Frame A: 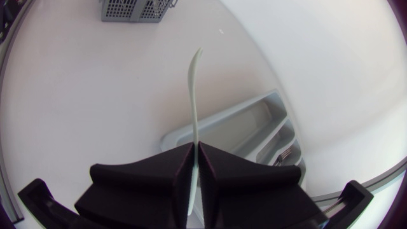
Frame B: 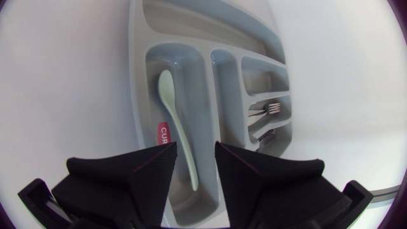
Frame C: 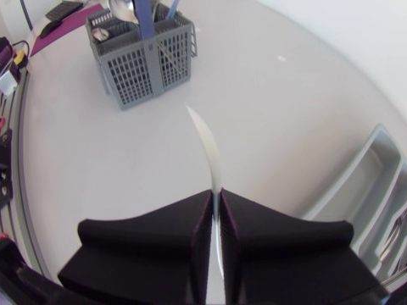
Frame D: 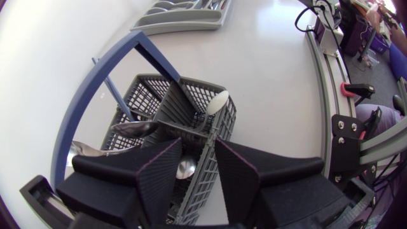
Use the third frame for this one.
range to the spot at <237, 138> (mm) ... 290
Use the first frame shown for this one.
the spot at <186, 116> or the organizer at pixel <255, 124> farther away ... organizer at pixel <255, 124>
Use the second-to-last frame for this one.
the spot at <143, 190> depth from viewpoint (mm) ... 250
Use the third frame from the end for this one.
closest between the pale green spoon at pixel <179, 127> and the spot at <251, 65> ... pale green spoon at pixel <179, 127>
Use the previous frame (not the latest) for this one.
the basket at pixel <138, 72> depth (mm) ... 259
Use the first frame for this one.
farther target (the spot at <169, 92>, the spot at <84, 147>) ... spot at <169, 92>
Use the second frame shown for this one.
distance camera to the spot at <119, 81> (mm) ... 119
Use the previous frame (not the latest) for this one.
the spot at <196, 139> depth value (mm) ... 287
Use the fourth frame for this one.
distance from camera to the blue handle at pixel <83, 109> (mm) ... 79
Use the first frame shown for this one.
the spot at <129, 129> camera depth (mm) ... 177
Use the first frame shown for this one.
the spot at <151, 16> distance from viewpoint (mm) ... 262
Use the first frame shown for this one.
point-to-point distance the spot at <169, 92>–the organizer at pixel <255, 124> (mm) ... 223
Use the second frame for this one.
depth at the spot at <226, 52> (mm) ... 157
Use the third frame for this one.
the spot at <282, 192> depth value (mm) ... 252
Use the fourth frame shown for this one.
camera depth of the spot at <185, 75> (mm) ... 344
